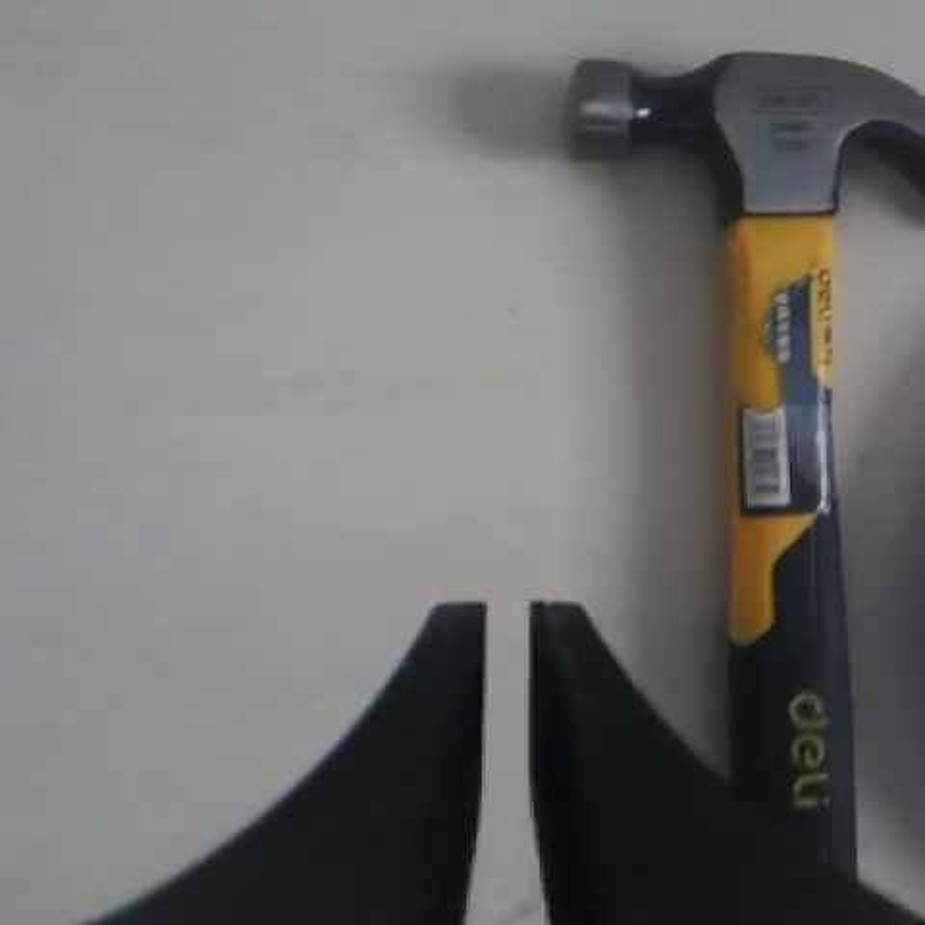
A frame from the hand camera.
Aligning the TCP with the hammer at pixel <783, 386> requires a shift to the right.
